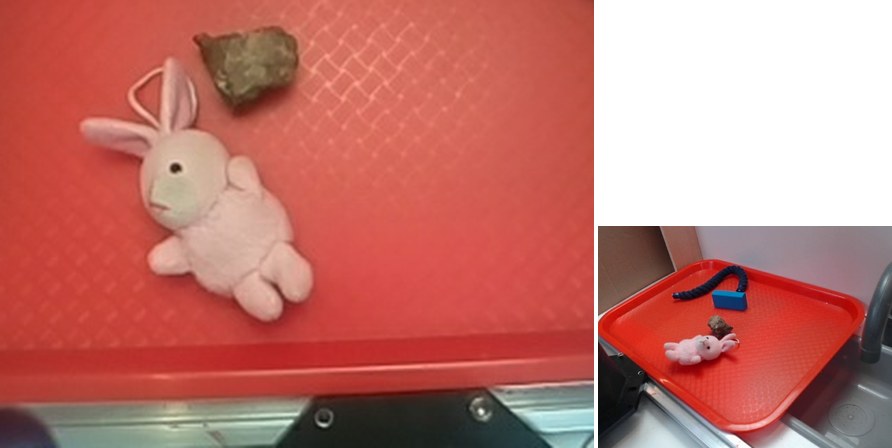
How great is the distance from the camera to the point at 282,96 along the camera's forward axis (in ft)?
0.929

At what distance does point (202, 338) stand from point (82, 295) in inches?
1.95

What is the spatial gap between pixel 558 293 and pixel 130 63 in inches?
7.59

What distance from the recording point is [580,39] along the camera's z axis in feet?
0.912

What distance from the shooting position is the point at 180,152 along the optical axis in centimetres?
25.4

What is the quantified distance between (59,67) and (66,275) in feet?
0.270

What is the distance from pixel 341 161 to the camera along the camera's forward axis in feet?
0.923

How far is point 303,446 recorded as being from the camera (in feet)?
0.873

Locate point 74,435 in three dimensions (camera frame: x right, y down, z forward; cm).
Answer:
(-8.7, 8.3, 28.6)

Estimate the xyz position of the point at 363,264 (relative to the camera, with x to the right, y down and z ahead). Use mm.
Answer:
(26, 16, 280)

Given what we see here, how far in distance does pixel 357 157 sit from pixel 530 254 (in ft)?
0.258

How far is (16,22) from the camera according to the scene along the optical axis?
28.9 cm

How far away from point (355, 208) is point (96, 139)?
0.335ft

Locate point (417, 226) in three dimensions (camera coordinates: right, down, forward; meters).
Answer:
(0.047, 0.001, 0.279)

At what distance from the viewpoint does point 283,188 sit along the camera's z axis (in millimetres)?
282

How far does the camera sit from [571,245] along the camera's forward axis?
0.905 ft

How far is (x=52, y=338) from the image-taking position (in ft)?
0.936

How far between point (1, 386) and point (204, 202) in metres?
0.108
